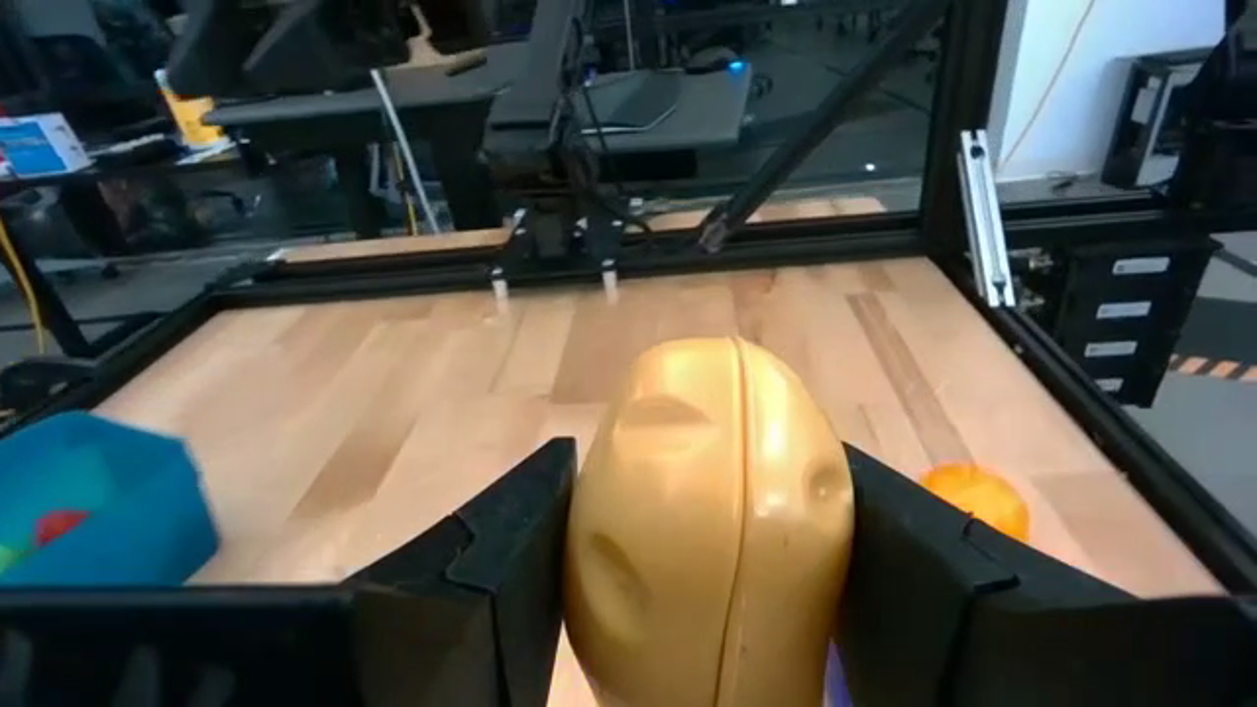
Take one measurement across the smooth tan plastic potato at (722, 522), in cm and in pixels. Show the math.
Actual size ≈ 3.4 cm
Edges: (570, 522), (853, 522)
Size in pixels = 853 - 570 = 283 px
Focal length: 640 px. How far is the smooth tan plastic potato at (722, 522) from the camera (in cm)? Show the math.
Distance = focal length · actual size / size in pixels = 640 · 3.4 / 283 = 7.7 cm
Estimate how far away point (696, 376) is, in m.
0.08
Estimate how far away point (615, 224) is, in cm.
64.7
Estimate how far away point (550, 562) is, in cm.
8.3
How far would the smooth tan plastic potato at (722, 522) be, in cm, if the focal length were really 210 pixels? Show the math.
Distance = focal length · actual size / size in pixels = 210 · 3.4 / 283 = 2.5 cm
